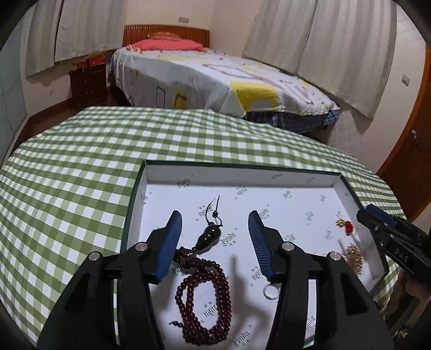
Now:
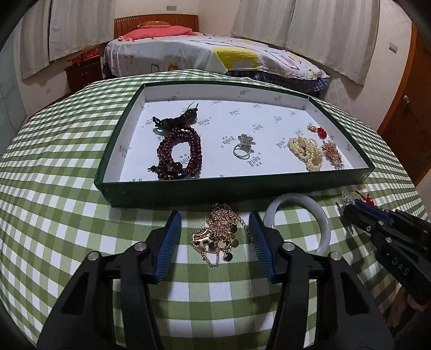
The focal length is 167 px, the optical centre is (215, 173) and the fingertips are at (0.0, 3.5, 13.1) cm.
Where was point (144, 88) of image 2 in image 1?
[145, 166]
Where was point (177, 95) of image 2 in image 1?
[190, 179]
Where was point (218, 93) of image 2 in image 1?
[243, 177]
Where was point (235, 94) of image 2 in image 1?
[264, 179]
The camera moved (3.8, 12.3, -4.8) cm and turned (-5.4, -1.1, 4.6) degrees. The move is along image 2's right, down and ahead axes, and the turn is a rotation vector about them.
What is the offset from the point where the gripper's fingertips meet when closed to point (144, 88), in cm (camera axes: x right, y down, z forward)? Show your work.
Same point in image 1: (145, 166)
Lens distortion: too large to triangulate
Estimated depth ~ 23.2 cm
Right of the camera ~ -11.9 cm
Down from the camera ~ -14.3 cm
From the fingertips = (right, down, depth) - fingertips = (-11.9, -14.3, 23.2) - (0.0, 3.5, 13.1) = (-11.9, -17.8, 10.1) cm
Would the fingertips close on that exact spot? no
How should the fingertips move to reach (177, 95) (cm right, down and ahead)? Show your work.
Same point in image 1: (190, 179)
Lens distortion: too large to triangulate
Estimated depth ~ 25.8 cm
Right of the camera ~ -6.6 cm
Down from the camera ~ -13.4 cm
From the fingertips = (right, down, depth) - fingertips = (-6.6, -13.4, 25.8) - (0.0, 3.5, 13.1) = (-6.6, -16.9, 12.7) cm
Would the fingertips close on that exact spot? no
